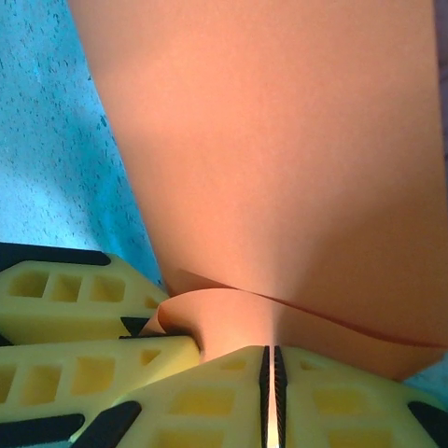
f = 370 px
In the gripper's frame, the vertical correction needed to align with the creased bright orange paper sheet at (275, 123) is 5.9 cm up.
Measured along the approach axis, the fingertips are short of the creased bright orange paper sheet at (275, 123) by 0.5 cm.
